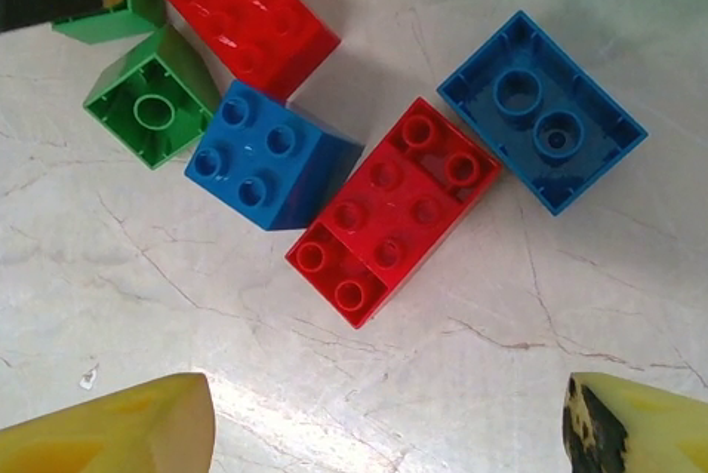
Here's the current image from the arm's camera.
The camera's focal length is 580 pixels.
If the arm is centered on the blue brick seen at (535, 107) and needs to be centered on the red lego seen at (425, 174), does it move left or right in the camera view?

left

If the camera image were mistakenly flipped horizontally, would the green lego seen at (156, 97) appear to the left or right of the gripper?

right

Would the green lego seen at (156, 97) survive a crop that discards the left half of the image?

no

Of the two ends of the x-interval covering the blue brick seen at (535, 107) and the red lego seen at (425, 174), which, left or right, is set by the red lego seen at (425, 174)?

left

